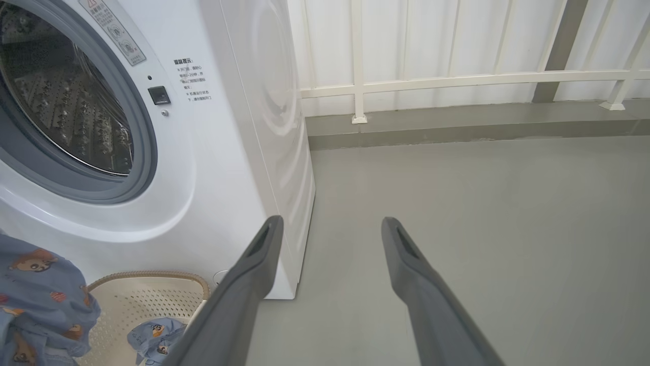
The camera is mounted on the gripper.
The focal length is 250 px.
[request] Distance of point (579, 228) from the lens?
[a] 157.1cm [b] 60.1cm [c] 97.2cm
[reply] [b] 60.1cm
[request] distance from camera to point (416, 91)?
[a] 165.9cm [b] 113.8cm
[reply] [b] 113.8cm
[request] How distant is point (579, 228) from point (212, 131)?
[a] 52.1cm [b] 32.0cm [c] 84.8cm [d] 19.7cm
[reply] [c] 84.8cm
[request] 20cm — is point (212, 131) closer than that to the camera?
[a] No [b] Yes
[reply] [a] No
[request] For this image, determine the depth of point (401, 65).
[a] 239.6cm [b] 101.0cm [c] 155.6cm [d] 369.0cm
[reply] [b] 101.0cm
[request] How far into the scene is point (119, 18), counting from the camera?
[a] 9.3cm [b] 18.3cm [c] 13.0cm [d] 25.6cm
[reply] [d] 25.6cm
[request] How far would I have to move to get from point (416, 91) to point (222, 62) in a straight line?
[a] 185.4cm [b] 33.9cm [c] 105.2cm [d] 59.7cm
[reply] [c] 105.2cm
